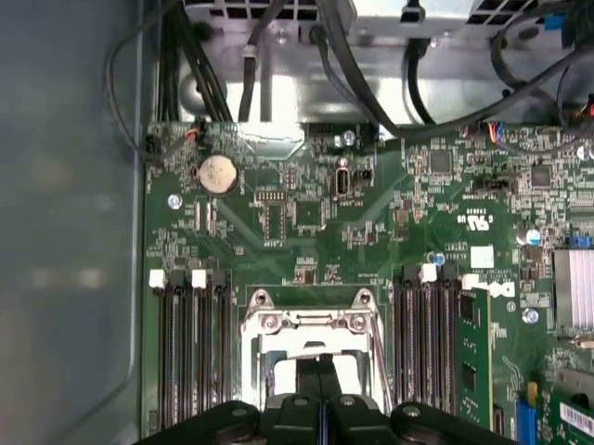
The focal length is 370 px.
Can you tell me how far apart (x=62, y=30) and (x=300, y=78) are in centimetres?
12.6

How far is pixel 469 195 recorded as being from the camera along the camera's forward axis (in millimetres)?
205

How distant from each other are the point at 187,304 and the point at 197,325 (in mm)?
12

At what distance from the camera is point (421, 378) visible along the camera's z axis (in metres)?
0.20

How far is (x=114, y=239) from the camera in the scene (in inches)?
6.70

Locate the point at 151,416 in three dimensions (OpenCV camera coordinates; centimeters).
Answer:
(-7.4, 9.9, 19.0)

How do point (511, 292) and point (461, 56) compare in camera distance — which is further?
point (461, 56)

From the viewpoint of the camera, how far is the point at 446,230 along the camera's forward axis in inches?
8.01

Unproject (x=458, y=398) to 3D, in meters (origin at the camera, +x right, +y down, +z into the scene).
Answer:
(0.086, 0.090, 0.191)

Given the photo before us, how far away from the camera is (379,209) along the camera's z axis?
20.3 centimetres

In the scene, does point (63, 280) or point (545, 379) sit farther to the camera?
point (545, 379)

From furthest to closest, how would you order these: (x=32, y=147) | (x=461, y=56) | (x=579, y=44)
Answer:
(x=461, y=56) → (x=579, y=44) → (x=32, y=147)

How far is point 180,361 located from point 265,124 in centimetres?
13.4

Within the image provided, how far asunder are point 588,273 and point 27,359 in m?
0.25

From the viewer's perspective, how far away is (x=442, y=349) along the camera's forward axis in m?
0.20

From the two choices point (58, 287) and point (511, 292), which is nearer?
point (58, 287)

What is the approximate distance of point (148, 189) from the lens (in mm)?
199

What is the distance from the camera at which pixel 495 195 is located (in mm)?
206

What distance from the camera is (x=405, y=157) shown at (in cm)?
20.5

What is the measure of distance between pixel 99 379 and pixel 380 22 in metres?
0.18

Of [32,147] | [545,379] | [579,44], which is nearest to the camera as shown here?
[32,147]

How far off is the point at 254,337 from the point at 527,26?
0.24 m

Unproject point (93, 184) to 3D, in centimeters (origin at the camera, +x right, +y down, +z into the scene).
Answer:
(-8.3, -1.7, 15.0)
